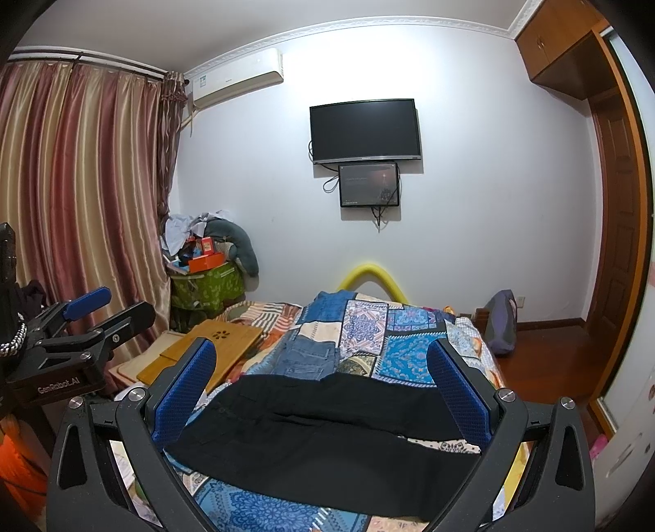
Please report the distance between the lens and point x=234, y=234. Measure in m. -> Estimated at 1.793 metres.
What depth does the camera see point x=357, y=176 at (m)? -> Approximately 1.551 metres.
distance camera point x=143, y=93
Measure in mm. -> It's about 1303 millimetres away.
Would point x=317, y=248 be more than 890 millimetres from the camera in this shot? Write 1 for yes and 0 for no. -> 1
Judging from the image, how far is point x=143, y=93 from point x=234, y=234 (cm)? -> ~153.9 centimetres
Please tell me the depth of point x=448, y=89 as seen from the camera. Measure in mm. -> Point x=448, y=89 sits about 1240 millimetres away.
